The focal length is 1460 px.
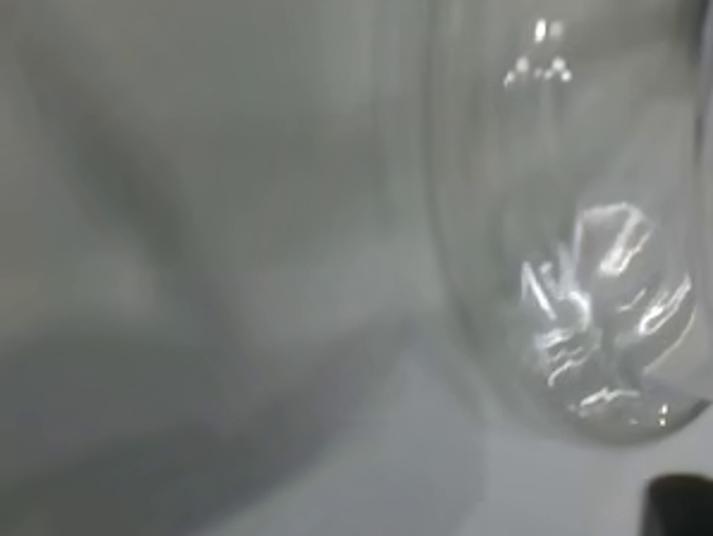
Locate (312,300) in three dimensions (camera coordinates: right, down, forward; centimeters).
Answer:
(-0.4, 0.3, 14.1)

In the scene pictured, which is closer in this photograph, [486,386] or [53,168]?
[53,168]

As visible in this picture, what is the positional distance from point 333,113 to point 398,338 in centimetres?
2.8

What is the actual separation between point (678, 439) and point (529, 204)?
0.065 m

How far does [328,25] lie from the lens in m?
0.136

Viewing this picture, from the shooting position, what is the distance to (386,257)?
0.150 metres

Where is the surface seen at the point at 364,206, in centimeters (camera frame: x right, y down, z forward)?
(0.1, -0.6, 14.5)

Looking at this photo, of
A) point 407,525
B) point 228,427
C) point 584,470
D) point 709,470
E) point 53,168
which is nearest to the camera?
point 53,168

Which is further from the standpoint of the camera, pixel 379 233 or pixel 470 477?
pixel 470 477

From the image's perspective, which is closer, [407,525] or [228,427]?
[228,427]

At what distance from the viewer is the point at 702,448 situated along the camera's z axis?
22.9 cm

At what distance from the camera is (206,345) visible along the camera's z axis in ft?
0.426

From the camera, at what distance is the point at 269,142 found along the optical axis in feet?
0.432

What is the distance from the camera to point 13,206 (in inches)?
4.30

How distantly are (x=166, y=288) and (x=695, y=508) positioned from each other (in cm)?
4.7

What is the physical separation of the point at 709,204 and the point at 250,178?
0.097 m

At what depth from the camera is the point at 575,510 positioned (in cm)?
19.6

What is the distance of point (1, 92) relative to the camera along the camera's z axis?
106 millimetres

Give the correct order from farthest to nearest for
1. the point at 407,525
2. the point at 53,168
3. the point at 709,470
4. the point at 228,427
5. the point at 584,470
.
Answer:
the point at 709,470 → the point at 584,470 → the point at 407,525 → the point at 228,427 → the point at 53,168

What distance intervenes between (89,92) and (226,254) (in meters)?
0.022

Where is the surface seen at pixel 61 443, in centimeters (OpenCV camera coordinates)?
(-2.4, 1.4, 11.8)

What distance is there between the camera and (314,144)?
13.7 centimetres
